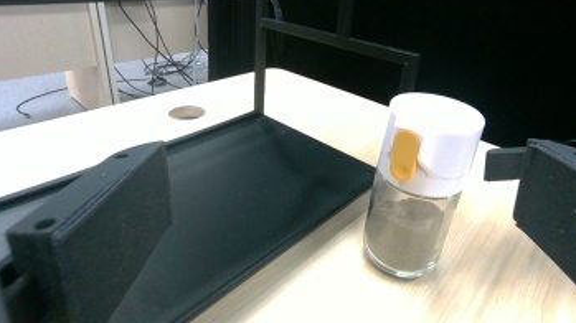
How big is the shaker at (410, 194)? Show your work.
Physical size ~ 13.3 cm
Opposite edges: (385, 270), (443, 95)
Apparent size = sqrt((443 - 385)**2 + (270 - 95)**2) = 184 px
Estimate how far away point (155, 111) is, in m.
0.489
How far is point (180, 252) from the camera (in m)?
0.261
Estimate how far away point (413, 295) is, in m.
0.254
